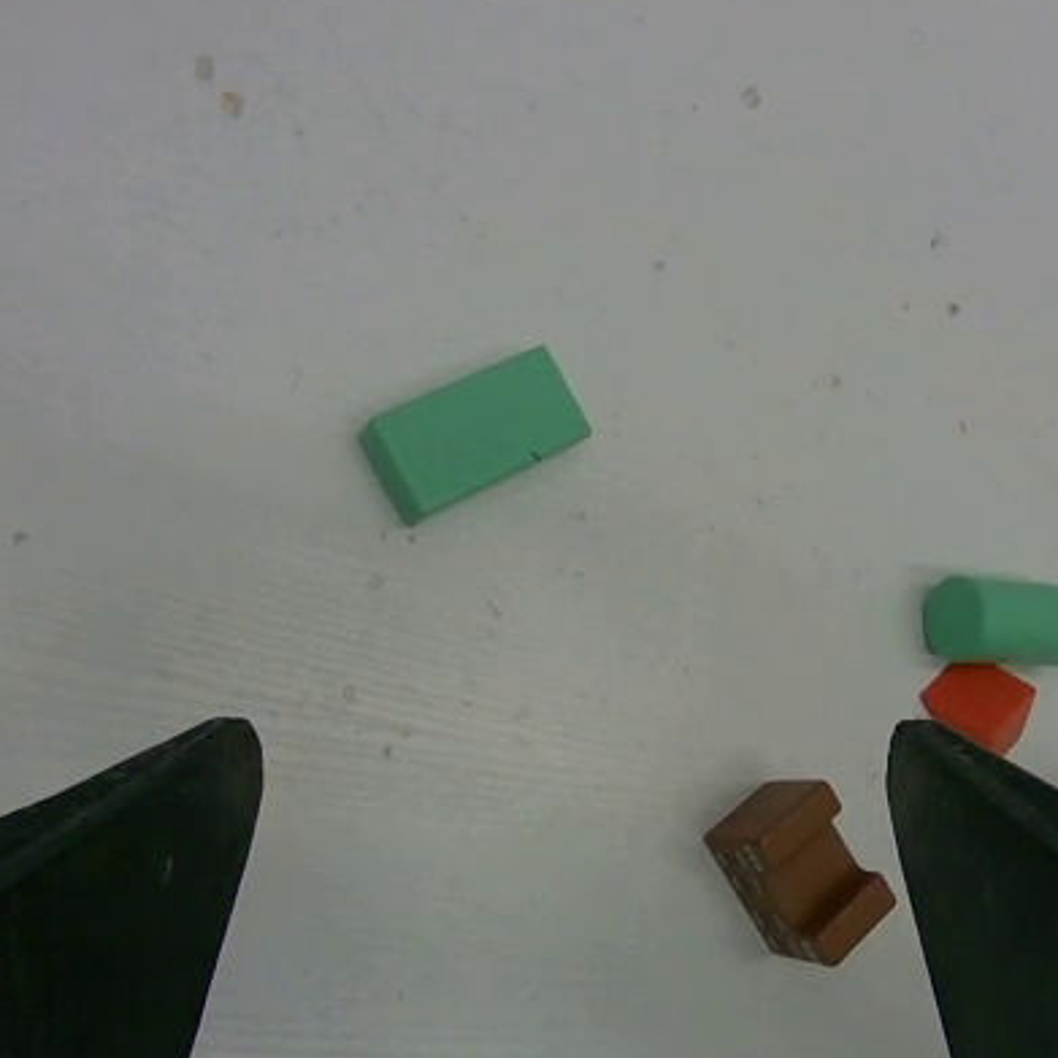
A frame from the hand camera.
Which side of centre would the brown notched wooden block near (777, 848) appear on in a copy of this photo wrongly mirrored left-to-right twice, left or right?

Right.

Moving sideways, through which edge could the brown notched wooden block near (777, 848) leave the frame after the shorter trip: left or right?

Right.

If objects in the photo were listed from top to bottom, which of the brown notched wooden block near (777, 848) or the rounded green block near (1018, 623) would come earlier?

The rounded green block.

